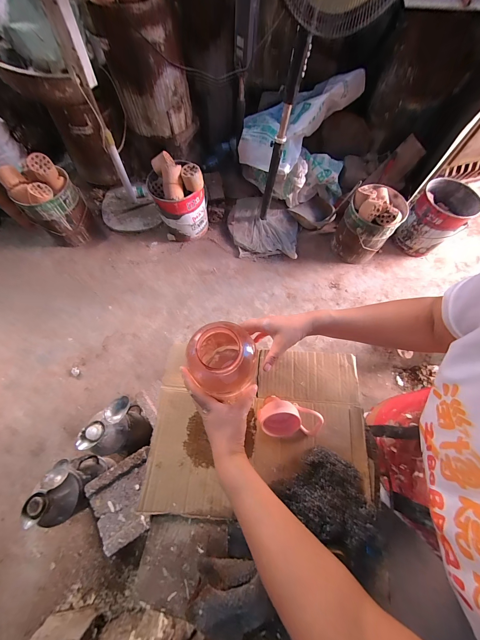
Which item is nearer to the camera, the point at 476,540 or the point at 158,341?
the point at 476,540

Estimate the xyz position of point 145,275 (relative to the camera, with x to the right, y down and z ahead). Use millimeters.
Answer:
(-578, -274, 1495)

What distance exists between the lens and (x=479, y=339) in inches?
8.95

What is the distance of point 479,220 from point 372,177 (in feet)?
2.83

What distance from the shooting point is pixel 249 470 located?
319 millimetres

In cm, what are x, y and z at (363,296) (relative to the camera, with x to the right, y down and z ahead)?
(71.5, -13.9, 141.0)

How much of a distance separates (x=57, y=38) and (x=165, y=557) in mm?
1738

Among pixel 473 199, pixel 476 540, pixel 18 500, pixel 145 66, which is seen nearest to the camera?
pixel 476 540

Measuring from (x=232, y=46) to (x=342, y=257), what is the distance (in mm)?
1489

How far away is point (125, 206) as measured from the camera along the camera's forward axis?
1672 millimetres

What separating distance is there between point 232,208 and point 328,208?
0.66 m

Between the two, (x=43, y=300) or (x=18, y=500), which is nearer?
(x=18, y=500)

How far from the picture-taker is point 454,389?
25.2 centimetres

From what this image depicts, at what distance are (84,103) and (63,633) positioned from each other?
2.28m

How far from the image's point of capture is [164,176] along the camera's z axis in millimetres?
1255

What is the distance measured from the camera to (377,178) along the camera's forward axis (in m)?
1.53

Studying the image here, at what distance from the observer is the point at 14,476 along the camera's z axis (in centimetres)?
104.7

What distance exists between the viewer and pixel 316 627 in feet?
0.66

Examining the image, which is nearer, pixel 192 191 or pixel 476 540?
pixel 476 540

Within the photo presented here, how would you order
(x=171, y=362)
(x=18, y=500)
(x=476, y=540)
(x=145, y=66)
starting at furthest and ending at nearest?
(x=145, y=66), (x=18, y=500), (x=171, y=362), (x=476, y=540)

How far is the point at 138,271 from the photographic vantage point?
1.50 meters

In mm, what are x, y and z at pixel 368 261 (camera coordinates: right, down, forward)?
(810, -370, 1536)

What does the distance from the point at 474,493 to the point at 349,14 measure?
116.0 centimetres
